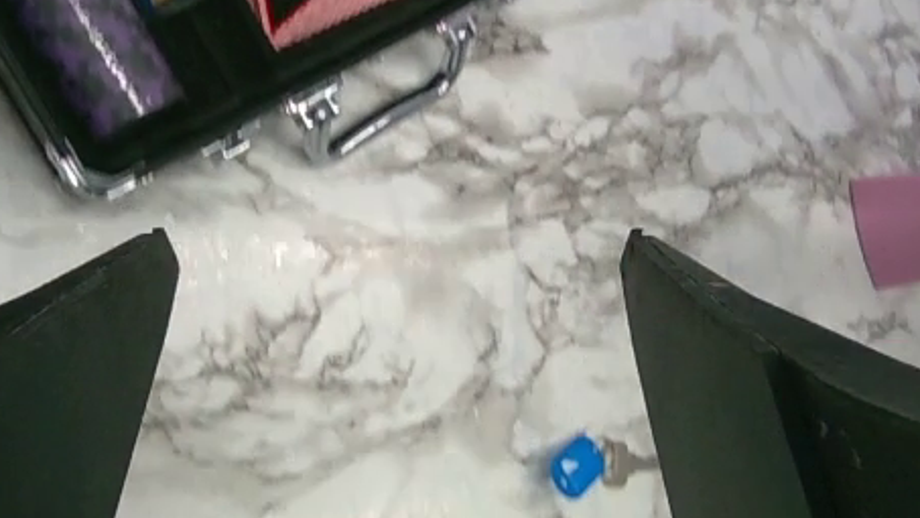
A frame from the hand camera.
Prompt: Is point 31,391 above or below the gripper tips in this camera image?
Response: Point 31,391 appears below the gripper tips in the camera image.

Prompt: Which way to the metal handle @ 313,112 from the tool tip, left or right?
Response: The metal handle @ 313,112? left.

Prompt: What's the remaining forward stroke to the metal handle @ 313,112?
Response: That'd be 150 millimeters.

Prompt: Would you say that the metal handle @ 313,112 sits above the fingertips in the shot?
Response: Yes.

